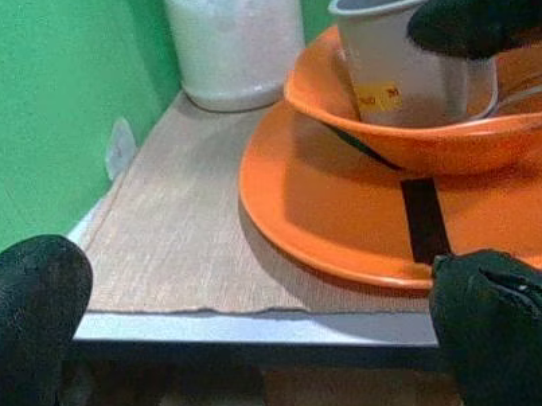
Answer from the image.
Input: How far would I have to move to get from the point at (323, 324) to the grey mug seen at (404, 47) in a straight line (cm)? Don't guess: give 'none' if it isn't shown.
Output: 14.3
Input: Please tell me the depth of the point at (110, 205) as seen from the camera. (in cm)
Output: 35.7
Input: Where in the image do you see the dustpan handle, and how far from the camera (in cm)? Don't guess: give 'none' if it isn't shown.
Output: none
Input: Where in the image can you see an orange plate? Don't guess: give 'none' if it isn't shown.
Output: (343, 214)
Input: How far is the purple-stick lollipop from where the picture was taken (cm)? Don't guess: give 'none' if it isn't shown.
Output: none
